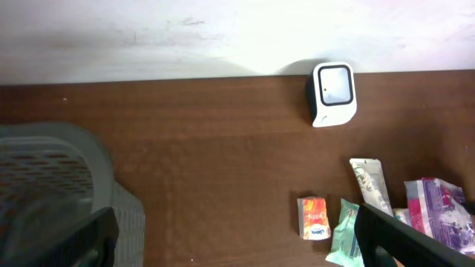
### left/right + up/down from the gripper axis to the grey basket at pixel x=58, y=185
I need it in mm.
289 mm to the left, 172 mm down

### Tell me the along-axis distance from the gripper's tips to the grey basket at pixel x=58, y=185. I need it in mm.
About 238 mm

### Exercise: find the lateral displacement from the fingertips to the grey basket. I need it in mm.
289 mm to the left

